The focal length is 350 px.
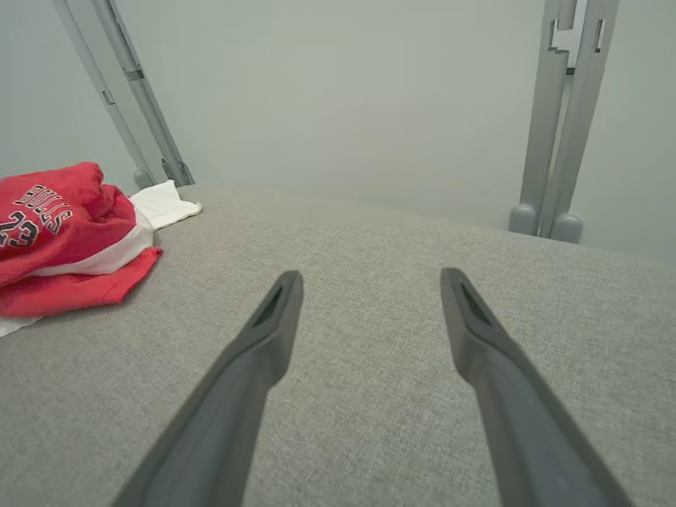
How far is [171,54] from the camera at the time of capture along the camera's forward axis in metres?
0.87

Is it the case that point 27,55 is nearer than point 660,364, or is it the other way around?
point 660,364

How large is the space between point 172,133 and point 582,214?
107.6 centimetres

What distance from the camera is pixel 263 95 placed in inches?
30.13

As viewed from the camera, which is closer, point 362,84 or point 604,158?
point 604,158

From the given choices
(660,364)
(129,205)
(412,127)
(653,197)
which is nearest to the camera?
(660,364)

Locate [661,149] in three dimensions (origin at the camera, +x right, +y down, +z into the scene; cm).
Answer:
(40.4, -13.0, 40.1)

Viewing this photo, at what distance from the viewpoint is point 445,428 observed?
16.7 centimetres

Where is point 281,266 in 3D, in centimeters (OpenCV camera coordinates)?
(-4.8, 1.1, 30.3)

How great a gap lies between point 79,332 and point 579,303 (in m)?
0.37

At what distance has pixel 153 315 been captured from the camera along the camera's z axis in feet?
0.92

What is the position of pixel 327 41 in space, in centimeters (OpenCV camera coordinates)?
(-1.8, -37.1, 60.7)

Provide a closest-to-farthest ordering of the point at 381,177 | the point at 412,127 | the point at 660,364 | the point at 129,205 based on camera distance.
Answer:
the point at 660,364 < the point at 129,205 < the point at 412,127 < the point at 381,177

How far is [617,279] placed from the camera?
9.17 inches

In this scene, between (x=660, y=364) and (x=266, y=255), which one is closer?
(x=660, y=364)

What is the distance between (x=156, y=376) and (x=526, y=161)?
0.54m

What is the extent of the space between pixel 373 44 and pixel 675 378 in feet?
1.89

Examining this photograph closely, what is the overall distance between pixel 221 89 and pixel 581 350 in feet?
2.90

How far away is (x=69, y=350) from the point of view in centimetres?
27.0

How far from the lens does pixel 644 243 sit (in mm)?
468

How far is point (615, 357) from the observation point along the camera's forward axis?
0.18 metres

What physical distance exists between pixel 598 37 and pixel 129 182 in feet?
3.64

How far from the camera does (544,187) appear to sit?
0.52 m
